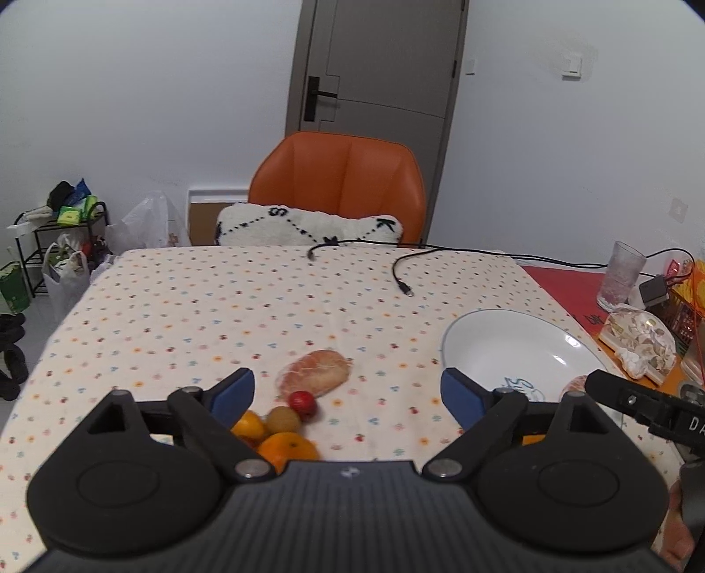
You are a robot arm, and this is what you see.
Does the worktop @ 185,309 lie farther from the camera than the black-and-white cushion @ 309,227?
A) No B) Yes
A
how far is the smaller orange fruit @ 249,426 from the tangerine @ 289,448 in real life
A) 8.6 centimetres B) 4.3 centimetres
B
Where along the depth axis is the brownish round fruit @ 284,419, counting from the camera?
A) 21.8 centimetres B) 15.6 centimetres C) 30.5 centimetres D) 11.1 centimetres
A
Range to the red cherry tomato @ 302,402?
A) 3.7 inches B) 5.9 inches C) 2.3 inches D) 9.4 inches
D
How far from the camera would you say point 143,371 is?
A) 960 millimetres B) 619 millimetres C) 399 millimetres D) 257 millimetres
D
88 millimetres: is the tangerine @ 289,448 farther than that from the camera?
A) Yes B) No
A
